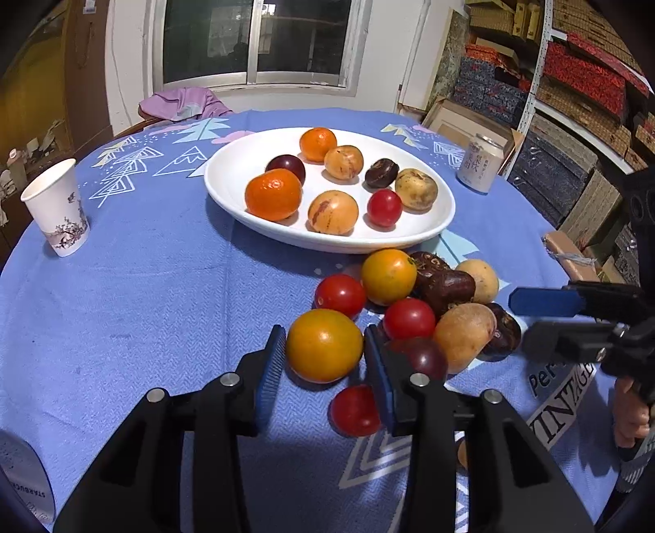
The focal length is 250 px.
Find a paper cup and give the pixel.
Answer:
(57, 209)

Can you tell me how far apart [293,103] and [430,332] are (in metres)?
1.407

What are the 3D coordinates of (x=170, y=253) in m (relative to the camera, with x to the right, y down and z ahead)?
(-0.125, -0.013, 0.177)

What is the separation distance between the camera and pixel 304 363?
0.109m

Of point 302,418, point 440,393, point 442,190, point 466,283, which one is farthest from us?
point 442,190

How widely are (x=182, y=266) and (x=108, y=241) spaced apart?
0.105m

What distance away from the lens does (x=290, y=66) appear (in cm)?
106.9

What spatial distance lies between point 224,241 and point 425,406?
18.3 cm

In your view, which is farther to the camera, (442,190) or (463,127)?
(463,127)

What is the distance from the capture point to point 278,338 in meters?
0.111

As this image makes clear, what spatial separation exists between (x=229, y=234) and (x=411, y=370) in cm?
17.4

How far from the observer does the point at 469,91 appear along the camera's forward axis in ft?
3.520

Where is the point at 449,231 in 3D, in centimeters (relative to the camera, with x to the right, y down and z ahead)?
(13.7, -4.3, 25.0)

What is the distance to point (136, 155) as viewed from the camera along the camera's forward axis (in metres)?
0.306

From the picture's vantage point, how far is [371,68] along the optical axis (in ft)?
3.547

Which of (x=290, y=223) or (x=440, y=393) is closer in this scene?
(x=440, y=393)

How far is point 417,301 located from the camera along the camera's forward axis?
14.4 centimetres

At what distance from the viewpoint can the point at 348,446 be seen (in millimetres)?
107

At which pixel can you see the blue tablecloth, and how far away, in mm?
(155, 295), 149 mm
